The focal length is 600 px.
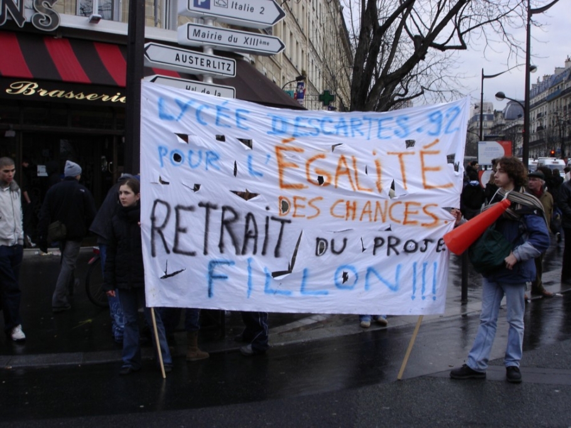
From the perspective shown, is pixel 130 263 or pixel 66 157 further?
pixel 66 157

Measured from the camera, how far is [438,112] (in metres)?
5.25

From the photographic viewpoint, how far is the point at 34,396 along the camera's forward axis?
4.77m

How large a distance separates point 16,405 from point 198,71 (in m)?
4.07

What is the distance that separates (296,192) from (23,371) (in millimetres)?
2933

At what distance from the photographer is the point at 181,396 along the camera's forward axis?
186 inches

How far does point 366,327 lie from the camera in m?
6.85

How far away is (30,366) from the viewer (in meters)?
5.58

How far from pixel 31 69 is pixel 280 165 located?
357 inches

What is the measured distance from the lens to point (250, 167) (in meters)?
5.23

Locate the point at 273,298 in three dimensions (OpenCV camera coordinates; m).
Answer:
(-0.10, 0.72, 5.17)

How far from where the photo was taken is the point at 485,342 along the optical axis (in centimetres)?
503

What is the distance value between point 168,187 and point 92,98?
863cm

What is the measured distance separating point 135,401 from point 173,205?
160 centimetres

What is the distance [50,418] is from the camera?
4.29 metres

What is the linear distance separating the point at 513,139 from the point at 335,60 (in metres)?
59.7

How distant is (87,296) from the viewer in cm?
817

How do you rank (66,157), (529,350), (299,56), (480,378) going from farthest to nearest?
1. (299,56)
2. (66,157)
3. (529,350)
4. (480,378)

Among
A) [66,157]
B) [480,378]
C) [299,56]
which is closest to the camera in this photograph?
[480,378]

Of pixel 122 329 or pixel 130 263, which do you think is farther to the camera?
pixel 122 329

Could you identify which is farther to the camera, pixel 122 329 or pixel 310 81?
pixel 310 81

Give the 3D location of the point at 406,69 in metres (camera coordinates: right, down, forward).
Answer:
(2.26, -2.70, 11.32)

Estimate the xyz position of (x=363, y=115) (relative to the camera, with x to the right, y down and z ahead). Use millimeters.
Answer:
(677, -860, 5250)
